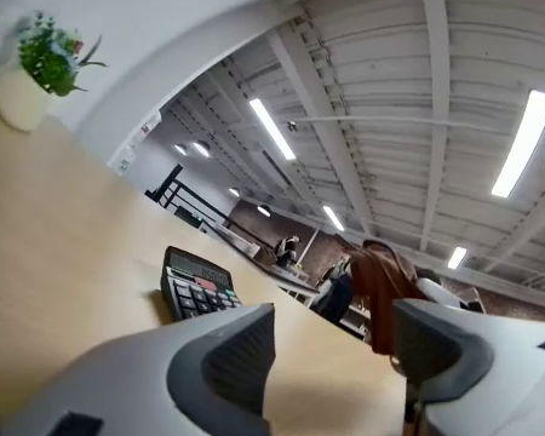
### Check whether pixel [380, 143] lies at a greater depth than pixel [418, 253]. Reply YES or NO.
NO

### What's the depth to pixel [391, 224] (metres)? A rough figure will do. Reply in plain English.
From the viewpoint of this photo, pixel [391, 224] is 4.1 m away.

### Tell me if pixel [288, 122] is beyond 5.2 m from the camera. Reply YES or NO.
NO

